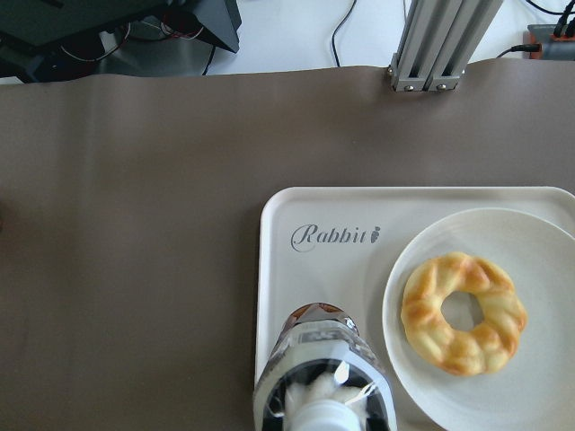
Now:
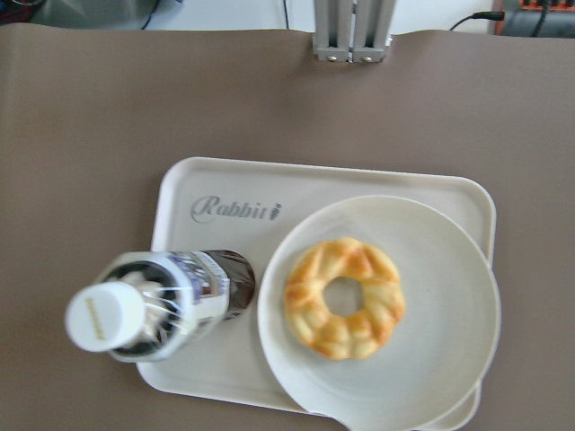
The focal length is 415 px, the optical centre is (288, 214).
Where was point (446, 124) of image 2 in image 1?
[525, 140]
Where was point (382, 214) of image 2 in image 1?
[485, 225]
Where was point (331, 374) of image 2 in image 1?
[458, 393]
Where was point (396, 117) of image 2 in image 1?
[477, 137]
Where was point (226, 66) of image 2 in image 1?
[308, 103]
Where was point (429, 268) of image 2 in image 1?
[538, 274]
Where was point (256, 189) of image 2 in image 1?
[352, 214]
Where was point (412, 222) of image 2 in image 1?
[516, 231]
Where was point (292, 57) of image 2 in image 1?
[370, 91]
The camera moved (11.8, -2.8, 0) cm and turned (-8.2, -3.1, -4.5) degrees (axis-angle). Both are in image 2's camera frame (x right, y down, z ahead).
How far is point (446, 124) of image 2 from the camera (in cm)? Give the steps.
In image 1: (525, 140)
Lens distortion: small
Corrected for the turn = (525, 140) rotated by (8.2, 3.1, 4.5) degrees = (573, 94)
Parallax in x = 573 - 446 = 127 px
Pixels from centre = 573 - 288 = 285 px
Depth = (focal length * move right - pixels from centre * move ahead) / parallax = (415 * 11.8 - 285 * 0) / 127 = (4897 - 0) / 127 = 4897 / 127 = 38.6 cm
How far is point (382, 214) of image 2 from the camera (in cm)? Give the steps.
In image 1: (485, 225)
Lens distortion: small
Corrected for the turn = (485, 225) rotated by (8.2, 3.1, 4.5) degrees = (515, 182)
Parallax in x = 515 - 382 = 133 px
Pixels from centre = 515 - 288 = 227 px
Depth = (focal length * move right - pixels from centre * move ahead) / parallax = (415 * 11.8 - 227 * 0) / 133 = (4897 - 0) / 133 = 4897 / 133 = 36.8 cm
